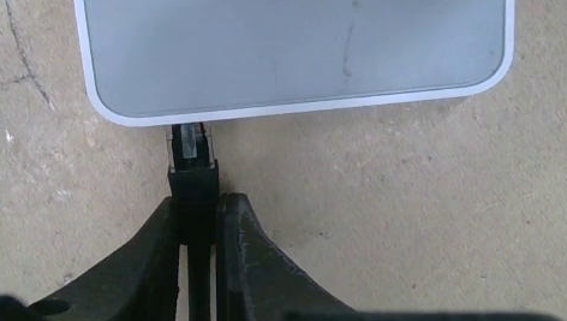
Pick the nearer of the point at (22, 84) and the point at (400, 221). The point at (22, 84).
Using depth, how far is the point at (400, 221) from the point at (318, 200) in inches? ~1.0 inches.
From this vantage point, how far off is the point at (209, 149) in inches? ~5.5 inches.
